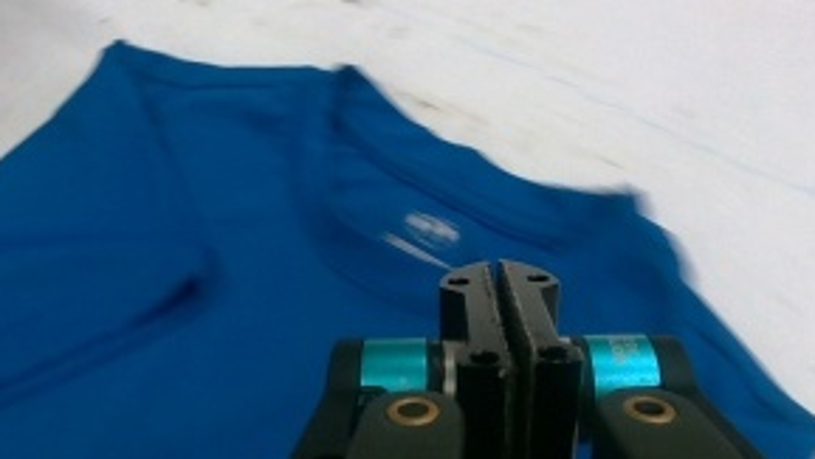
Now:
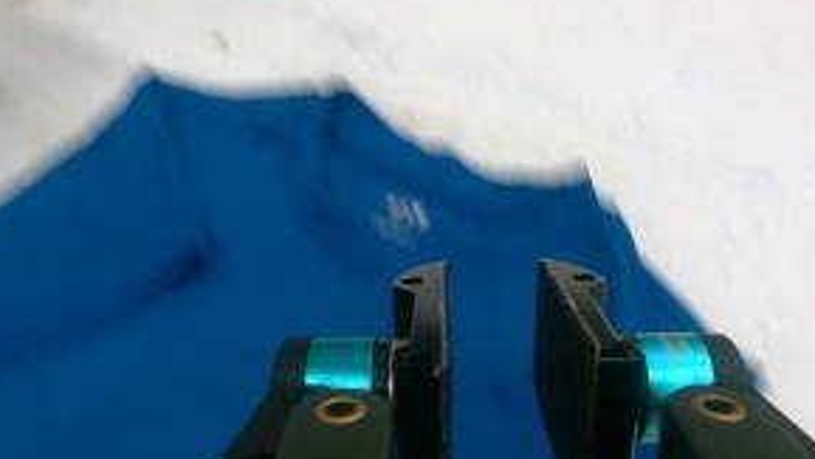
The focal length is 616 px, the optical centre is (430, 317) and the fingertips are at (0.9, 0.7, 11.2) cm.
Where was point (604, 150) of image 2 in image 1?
[647, 154]
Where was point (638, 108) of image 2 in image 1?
[683, 101]
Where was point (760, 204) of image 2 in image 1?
out of view
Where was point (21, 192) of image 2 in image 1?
out of view
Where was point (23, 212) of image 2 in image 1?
out of view
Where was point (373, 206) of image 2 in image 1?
[391, 216]
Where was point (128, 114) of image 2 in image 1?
[93, 85]
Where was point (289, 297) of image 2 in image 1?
[301, 326]
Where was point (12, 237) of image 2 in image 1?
out of view
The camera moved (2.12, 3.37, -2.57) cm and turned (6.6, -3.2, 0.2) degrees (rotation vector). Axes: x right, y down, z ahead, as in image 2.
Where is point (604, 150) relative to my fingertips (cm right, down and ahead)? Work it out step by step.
In image 1: (647, 154)
Lens distortion: small
Without the rotation = (647, 154) rotated by (-6.6, 3.2, -0.2) degrees = (680, 225)
Parallax in x = 680 − 604 = 76 px
Pixels from centre = 680 − 430 = 250 px
Depth = (focal length × move right − pixels from centre × move ahead) ÷ parallax = (616 × 2.12 − 250 × (-2.57)) ÷ 76 = (1305.92 − (-642.5)) ÷ 76 = 1948.42 ÷ 76 = 25.6 cm
Right of the camera = (x − centre x) × depth ÷ focal length = (604 − 430) × 25.6 ÷ 616 = 7.2 cm
Down from the camera = (y − centre y) × depth ÷ focal length = (150 − 317) × 25.6 ÷ 616 = -6.9 cm
Offset = (right, down, depth) − fingertips = (7.2, -6.9, 25.6) − (0.9, 0.7, 11.2) = (6.3, -7.6, 14.4) cm
Would closing now pinch that exact spot? no
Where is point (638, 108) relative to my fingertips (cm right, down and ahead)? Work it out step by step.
In image 1: (683, 101)
Lens distortion: small
Without the rotation = (683, 101) rotated by (-6.6, 3.2, -0.2) degrees = (714, 173)
Parallax in x = 714 − 638 = 76 px
Pixels from centre = 714 − 430 = 284 px
Depth = (focal length × move right − pixels from centre × move ahead) ÷ parallax = (616 × 2.12 − 284 × (-2.57)) ÷ 76 = (1305.92 − (-729.88)) ÷ 76 = 2035.8 ÷ 76 = 26.8 cm
Right of the camera = (x − centre x) × depth ÷ focal length = (638 − 430) × 26.8 ÷ 616 = 9.0 cm
Down from the camera = (y − centre y) × depth ÷ focal length = (108 − 317) × 26.8 ÷ 616 = -9.1 cm
Offset = (right, down, depth) − fingertips = (9.0, -9.1, 26.8) − (0.9, 0.7, 11.2) = (8.1, -9.8, 15.6) cm
Would closing now pinch that exact spot? no
